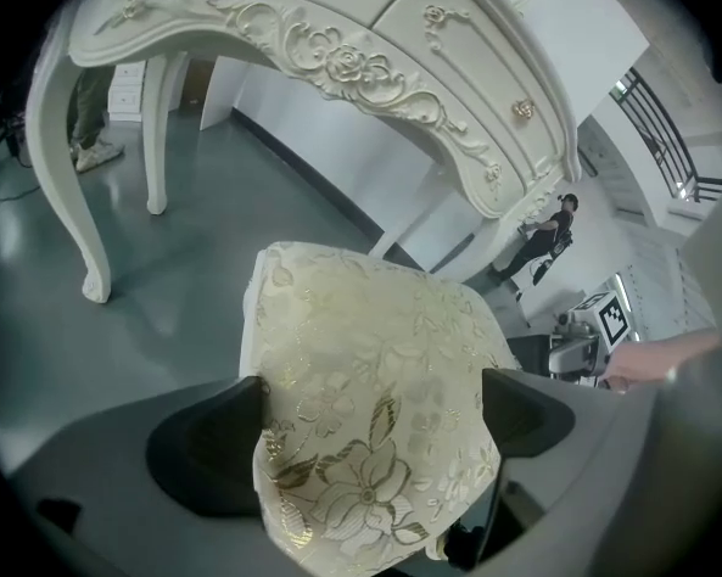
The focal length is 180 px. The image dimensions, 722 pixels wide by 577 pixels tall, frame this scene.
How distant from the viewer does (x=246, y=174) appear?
85.1 cm

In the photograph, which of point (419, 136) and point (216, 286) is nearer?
point (419, 136)

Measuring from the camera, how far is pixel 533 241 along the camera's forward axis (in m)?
1.745

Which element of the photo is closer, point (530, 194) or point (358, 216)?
point (530, 194)

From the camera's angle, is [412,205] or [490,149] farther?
[412,205]

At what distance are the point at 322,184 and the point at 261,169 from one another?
1.279ft

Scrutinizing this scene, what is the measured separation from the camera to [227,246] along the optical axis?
58.6 cm

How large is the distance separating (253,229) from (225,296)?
330 millimetres

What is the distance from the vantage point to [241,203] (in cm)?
72.4

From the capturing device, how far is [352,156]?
898 mm

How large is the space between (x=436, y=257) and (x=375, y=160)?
2.013 ft

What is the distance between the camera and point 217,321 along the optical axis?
44.8 cm

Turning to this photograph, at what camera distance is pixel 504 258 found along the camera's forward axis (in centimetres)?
247.9

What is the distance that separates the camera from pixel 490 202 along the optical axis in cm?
27.2

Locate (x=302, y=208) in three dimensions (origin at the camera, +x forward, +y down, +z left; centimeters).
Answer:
(92.1, -42.5, 31.5)

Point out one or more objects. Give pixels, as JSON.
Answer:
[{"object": "cushion", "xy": [371, 382]}]

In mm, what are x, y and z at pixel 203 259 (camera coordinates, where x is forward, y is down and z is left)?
(511, -95, 524)

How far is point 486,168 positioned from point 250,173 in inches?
45.49
